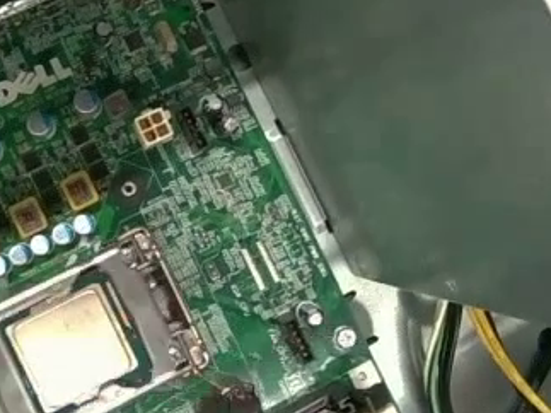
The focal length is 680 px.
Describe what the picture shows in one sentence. A green Dell motherboard with a processor in its socket sits beside a large flat grey panel, with some wires at the lower right.
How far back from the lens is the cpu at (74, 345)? About 21.1 centimetres.
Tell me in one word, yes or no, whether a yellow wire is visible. Yes
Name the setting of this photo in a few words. Inside an open computer case
